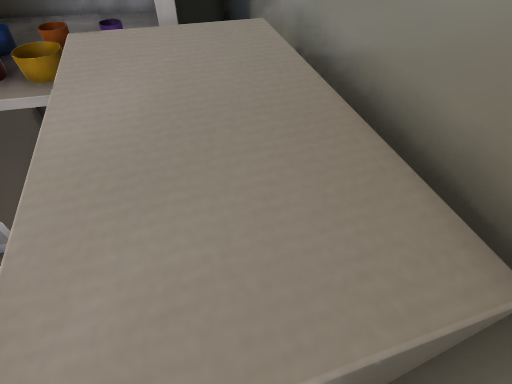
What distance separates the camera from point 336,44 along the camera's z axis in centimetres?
30.7

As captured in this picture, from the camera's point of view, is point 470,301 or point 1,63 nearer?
point 470,301

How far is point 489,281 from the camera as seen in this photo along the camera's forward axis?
14.1 cm

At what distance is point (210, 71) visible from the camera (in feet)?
0.924

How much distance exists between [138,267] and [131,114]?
0.448 feet

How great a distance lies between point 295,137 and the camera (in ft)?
0.703

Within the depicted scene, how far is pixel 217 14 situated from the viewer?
882mm

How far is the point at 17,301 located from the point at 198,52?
10.63 inches

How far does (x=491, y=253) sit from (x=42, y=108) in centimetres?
112.5

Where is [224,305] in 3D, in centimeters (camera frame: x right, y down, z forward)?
(-1.4, 5.0, 13.0)

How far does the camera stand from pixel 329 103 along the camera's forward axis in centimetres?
24.7

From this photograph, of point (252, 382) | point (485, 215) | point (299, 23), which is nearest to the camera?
point (252, 382)

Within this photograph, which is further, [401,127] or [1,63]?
[1,63]

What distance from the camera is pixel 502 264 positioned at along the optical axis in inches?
5.80

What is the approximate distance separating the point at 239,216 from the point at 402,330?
93 mm

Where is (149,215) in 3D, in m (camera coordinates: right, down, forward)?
(-0.059, 0.013, 0.163)

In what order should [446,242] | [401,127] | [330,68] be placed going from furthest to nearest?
1. [330,68]
2. [401,127]
3. [446,242]

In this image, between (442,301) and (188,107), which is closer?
(442,301)

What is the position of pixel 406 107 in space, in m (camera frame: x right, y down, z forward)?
(0.116, -0.065, 0.226)

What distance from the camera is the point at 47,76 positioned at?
51.4 cm

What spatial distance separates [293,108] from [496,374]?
0.752 ft

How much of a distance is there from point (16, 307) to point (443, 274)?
195mm

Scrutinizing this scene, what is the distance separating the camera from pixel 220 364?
114 mm
